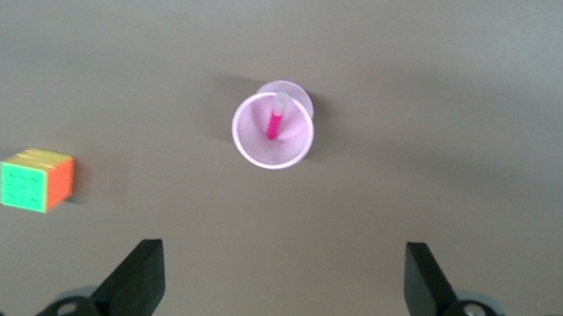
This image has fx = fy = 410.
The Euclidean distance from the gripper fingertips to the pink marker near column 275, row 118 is 32cm.
